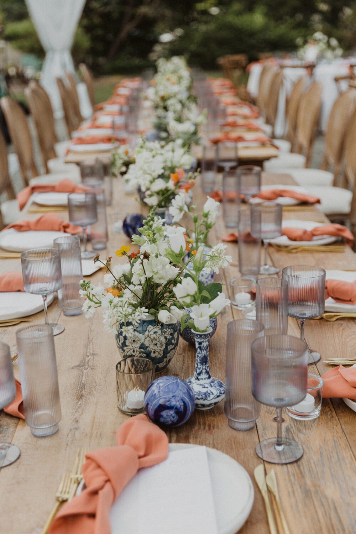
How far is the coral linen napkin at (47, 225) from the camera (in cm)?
216.0
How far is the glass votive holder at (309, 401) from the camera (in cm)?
111.2
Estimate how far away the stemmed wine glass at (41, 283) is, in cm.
137.6
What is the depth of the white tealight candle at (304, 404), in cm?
110.8
